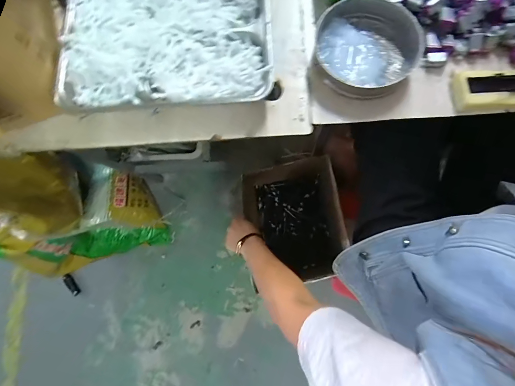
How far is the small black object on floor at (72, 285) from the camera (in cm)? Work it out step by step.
Endpoints: (65, 274), (77, 295)
Physical size ~ 8.9 cm
Apparent size = sqrt((77 - 65)**2 + (295 - 274)**2) = 24 px
Focal length ~ 270 px
Depth = focal length * physical size / apparent size = 270 * 8.9 / 24 = 100.1 cm
